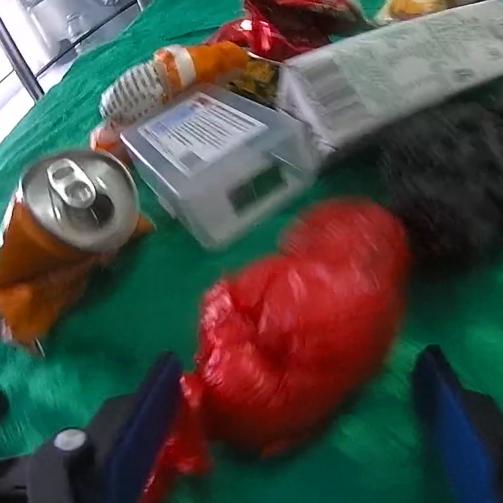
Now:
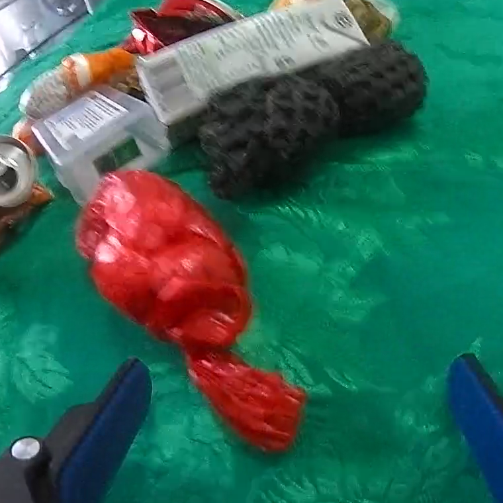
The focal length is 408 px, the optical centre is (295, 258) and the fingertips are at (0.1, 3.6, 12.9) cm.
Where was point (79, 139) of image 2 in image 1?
[202, 160]
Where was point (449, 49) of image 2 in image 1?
out of view
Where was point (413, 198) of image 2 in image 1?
out of view
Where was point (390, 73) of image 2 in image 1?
out of view
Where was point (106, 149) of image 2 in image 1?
[245, 176]
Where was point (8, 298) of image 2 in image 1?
[114, 369]
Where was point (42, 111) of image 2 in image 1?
[131, 115]
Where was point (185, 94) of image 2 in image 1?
[355, 109]
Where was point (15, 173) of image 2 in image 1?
[109, 201]
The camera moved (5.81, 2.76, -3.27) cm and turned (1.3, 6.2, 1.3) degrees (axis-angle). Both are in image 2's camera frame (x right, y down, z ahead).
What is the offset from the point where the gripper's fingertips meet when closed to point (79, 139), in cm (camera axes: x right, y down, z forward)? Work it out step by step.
Same point in image 1: (202, 160)
Lens distortion: too large to triangulate
Depth ≈ 18.6 cm
Right of the camera ≈ -11.4 cm
Down from the camera ≈ -6.3 cm
From the fingertips = (right, down, depth) - fingertips = (-11.4, -6.3, 18.6) - (0.1, 3.6, 12.9) = (-11.5, -9.9, 5.7) cm
Between the fingers? no
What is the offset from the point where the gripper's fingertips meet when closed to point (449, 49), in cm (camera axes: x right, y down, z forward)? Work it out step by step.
Same point in image 1: out of view, so can't triangulate
Depth ≈ 25.7 cm
Right of the camera ≈ 11.4 cm
Down from the camera ≈ -15.5 cm
From the fingertips = (right, down, depth) - fingertips = (11.4, -15.5, 25.7) - (0.1, 3.6, 12.9) = (11.3, -19.1, 12.8) cm
Between the fingers? no
